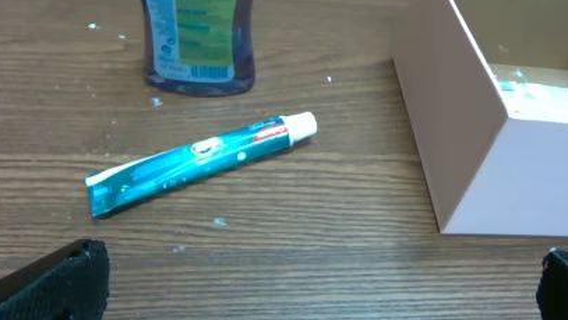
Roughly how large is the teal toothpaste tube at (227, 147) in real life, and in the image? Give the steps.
Physical span ≈ 14.5 cm
Edges: (90, 199), (312, 116)
Apparent span = sqrt((312 - 90)^2 + (199 - 116)^2) = 237 px
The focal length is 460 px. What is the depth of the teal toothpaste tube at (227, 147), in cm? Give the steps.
Distance = focal length * physical span / apparent span = 460 * 14.5 / 237 = 28.1 cm
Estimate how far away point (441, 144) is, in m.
0.287
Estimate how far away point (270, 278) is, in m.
0.245
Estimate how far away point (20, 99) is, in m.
0.316
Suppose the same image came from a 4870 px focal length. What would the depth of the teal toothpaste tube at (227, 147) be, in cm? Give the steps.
Distance = focal length * physical span / apparent span = 4870 * 14.5 / 237 = 298.0 cm
